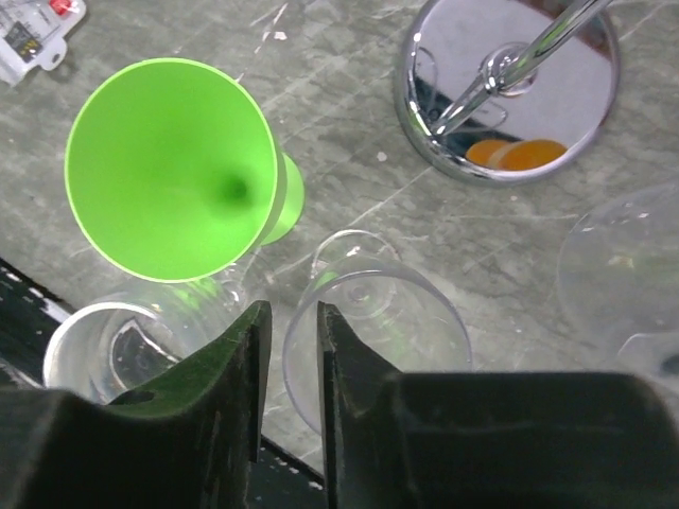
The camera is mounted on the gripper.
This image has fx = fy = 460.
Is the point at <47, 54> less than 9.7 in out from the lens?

nope

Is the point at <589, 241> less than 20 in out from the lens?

yep

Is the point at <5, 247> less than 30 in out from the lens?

yep

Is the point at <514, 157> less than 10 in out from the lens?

nope

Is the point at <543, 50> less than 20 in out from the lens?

yep

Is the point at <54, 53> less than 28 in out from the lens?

yep

